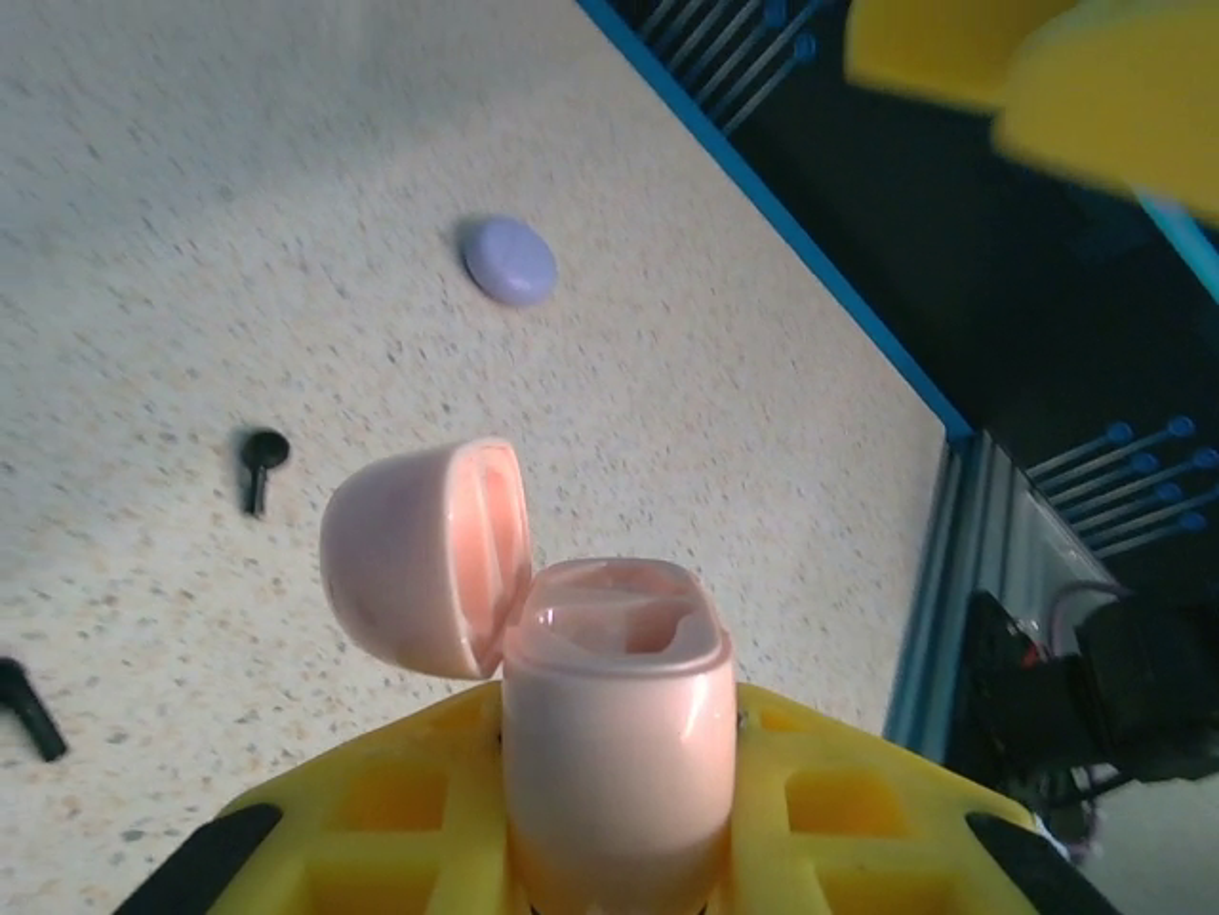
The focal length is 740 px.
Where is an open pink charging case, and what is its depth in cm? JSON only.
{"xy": [614, 706], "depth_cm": 6.2}
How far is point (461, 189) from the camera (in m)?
0.40
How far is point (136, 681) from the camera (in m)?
0.22
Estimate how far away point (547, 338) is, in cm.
39.1
